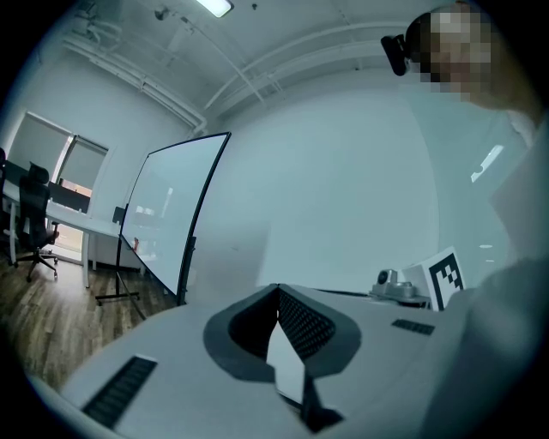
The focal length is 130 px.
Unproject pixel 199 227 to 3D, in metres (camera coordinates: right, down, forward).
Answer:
(-0.974, 0.111, 1.524)

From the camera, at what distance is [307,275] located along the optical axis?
0.727 metres

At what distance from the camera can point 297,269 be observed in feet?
2.525

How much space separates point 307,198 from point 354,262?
0.499m

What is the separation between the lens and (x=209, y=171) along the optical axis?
56.3 cm

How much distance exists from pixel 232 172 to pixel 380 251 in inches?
61.01

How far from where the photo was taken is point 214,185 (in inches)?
62.43

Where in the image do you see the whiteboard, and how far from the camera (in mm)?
(171, 211), 606 mm

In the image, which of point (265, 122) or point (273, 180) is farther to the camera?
point (265, 122)

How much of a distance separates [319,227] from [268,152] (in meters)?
0.920

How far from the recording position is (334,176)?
2.635 feet

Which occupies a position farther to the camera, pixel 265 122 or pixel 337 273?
pixel 265 122

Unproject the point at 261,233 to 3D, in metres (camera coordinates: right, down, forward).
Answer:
(-0.108, 0.113, 0.983)

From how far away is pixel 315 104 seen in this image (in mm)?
1083

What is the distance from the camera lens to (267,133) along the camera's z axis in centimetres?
132.5

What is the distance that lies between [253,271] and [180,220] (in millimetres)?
616

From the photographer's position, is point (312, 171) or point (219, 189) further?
point (219, 189)

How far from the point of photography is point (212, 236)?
4.324 feet
